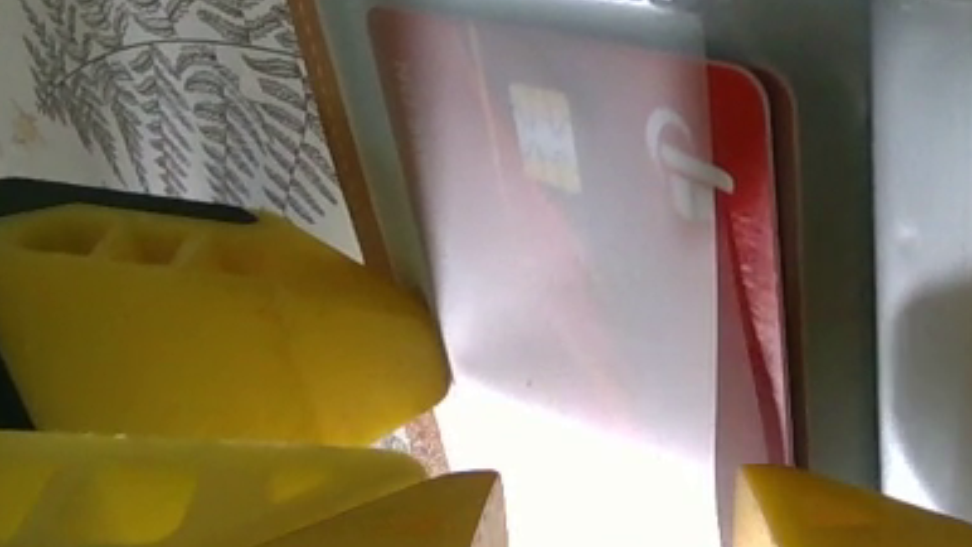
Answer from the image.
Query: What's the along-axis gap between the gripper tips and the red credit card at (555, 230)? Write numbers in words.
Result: three centimetres
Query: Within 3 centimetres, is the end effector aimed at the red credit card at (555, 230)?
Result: yes
